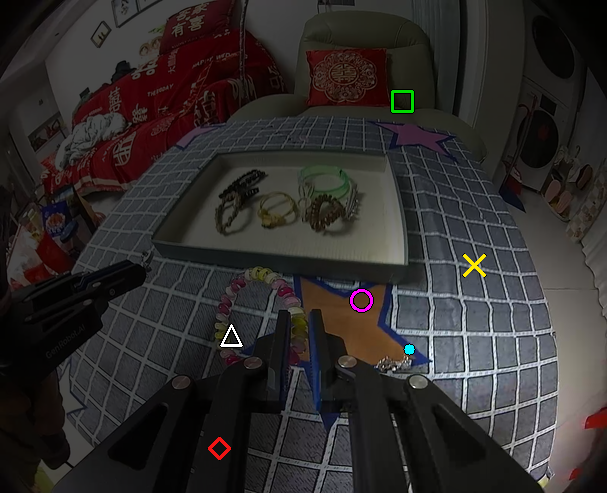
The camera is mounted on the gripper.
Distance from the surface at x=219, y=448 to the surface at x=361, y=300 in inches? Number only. 7.8
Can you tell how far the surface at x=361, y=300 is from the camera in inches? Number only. 8.6
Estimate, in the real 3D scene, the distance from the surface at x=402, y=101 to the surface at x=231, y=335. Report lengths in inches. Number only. 49.6
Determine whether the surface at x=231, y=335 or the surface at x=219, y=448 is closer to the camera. surface at x=219, y=448
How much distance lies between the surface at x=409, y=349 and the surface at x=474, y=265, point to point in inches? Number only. 5.6
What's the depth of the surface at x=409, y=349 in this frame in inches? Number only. 7.2
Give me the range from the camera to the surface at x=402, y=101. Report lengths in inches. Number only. 35.3
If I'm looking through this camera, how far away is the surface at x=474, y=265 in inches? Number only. 8.9
